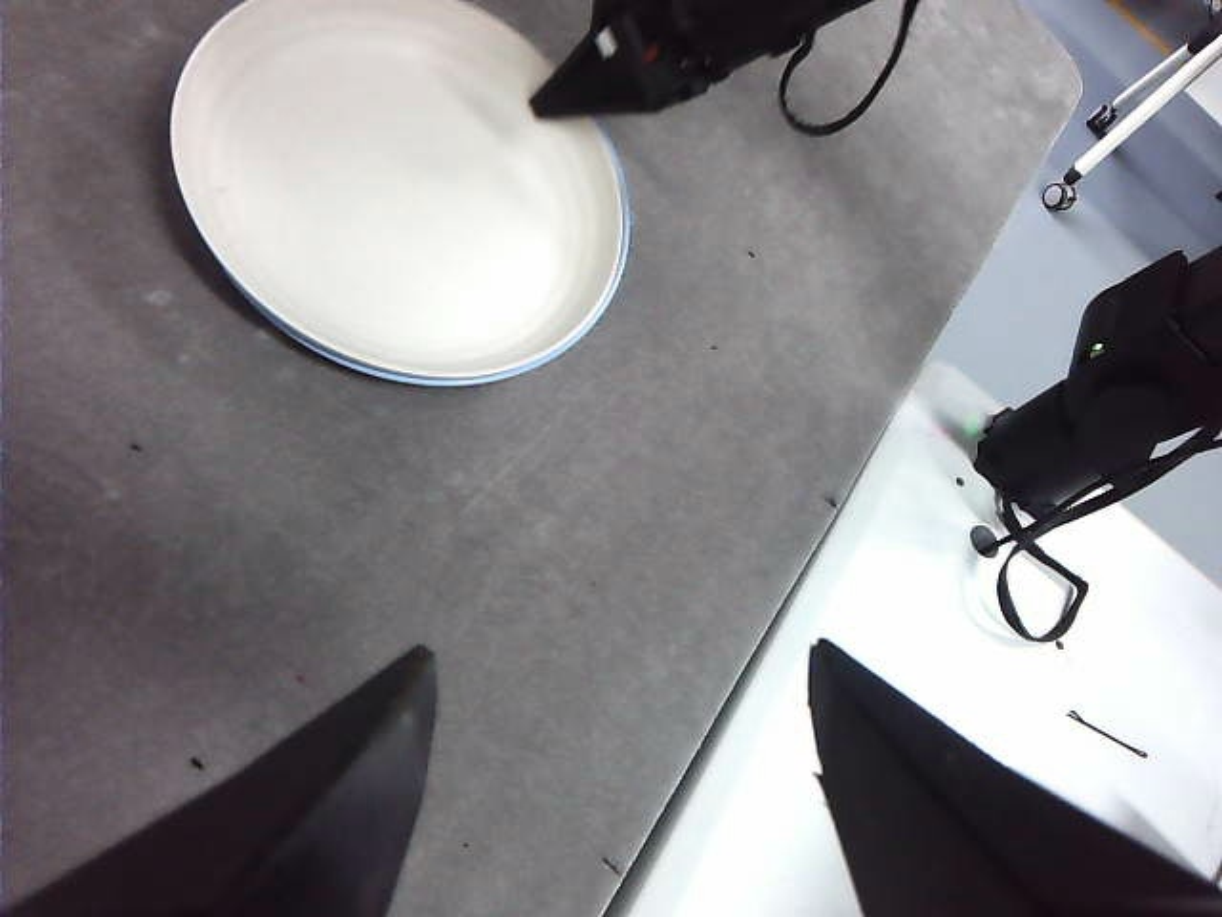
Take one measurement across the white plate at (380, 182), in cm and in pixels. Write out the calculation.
True span ≈ 21.1 cm
Edge pixels: (180, 192), (623, 192)
Span in the image = 623 - 180 = 443 px
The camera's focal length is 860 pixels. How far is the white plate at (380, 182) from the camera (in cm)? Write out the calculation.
Depth = focal length · true span / span in the image = 860 · 21.1 / 443 = 41.0 cm
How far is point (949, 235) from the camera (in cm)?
61.5
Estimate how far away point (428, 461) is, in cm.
38.4
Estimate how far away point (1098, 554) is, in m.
0.538
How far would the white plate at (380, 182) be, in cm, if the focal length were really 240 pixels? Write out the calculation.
Depth = focal length · true span / span in the image = 240 · 21.1 / 443 = 11.4 cm
